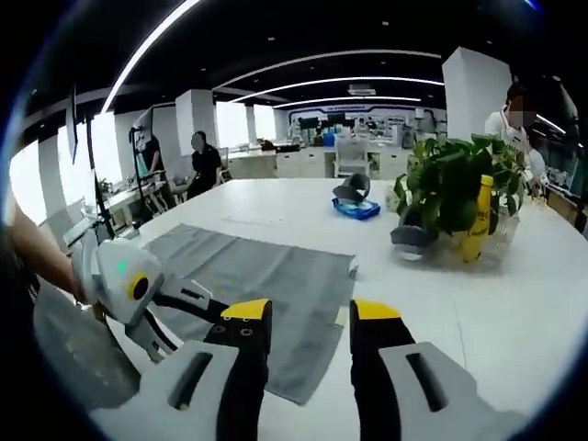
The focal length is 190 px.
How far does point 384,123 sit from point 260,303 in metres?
6.260

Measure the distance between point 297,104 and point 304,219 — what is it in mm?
5989

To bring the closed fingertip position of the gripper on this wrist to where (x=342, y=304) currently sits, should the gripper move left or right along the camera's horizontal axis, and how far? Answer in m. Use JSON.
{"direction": "right", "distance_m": 0.054}

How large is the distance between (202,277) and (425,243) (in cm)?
51.5

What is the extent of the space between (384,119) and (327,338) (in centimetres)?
620.2

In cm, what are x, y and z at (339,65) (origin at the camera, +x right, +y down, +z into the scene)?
(78.4, -340.2, 345.9)

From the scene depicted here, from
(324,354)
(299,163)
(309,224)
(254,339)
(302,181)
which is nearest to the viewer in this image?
(254,339)

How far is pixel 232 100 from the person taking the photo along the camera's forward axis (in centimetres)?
485.9

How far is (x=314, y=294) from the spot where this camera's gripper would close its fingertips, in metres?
0.236

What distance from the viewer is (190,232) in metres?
0.613

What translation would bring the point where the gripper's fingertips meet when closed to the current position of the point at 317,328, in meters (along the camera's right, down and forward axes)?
(0.008, 0.128, 0.143)

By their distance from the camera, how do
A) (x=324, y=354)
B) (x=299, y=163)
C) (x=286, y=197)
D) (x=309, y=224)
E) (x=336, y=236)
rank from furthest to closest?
(x=299, y=163) > (x=286, y=197) > (x=309, y=224) > (x=336, y=236) > (x=324, y=354)

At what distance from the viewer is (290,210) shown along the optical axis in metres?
0.728

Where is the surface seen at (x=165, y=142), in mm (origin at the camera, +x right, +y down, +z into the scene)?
(-3385, -1723, 3588)

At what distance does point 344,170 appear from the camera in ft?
8.930

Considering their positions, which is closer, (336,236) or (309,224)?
(336,236)

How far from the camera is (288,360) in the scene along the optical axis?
0.717 feet

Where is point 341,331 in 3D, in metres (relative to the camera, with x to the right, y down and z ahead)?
(0.056, 0.184, 0.261)

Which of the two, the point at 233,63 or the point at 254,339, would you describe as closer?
the point at 254,339

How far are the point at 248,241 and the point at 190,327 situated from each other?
311mm

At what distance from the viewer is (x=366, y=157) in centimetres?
259.1

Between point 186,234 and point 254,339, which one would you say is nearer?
point 254,339

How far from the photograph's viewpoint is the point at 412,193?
479 millimetres

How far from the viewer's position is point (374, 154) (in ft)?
8.500

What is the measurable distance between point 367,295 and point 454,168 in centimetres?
31.7

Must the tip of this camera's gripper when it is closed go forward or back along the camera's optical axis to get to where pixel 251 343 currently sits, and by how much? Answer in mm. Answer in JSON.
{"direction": "back", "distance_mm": 66}

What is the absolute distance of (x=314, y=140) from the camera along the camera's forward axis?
144.06 inches
